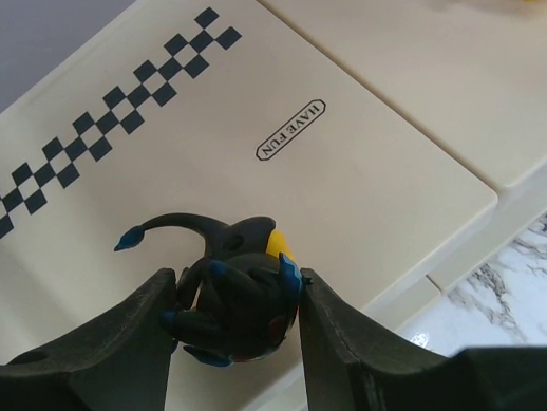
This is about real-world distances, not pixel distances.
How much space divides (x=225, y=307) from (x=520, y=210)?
1.055 ft

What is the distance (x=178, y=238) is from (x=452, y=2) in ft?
0.572

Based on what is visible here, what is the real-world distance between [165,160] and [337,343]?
16.2 centimetres

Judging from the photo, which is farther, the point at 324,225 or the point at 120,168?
the point at 120,168

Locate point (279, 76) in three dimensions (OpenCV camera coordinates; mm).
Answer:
(3, -67, 219)

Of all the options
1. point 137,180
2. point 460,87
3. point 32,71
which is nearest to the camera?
point 460,87

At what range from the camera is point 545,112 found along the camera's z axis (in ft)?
0.567

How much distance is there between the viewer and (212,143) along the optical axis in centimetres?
21.4

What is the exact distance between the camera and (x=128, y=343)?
3.35 inches

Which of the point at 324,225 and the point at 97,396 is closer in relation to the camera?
the point at 97,396

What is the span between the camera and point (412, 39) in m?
0.205

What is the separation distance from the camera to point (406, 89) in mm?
195

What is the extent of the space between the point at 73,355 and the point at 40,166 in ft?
0.663

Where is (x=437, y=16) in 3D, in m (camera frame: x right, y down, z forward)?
(0.079, -0.091, 0.207)

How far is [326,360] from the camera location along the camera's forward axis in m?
0.087

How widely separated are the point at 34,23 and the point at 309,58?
24.7 centimetres

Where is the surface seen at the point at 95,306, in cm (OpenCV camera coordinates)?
(-8.6, 4.9, 19.4)

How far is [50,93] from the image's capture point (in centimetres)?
26.1

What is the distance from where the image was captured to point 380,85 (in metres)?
0.200

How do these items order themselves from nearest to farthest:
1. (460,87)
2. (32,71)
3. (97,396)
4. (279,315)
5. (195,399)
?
(97,396) → (279,315) → (195,399) → (460,87) → (32,71)

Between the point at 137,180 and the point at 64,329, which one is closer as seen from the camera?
the point at 64,329

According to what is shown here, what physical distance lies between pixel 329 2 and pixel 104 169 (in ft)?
0.504

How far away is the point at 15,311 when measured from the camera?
0.204 m
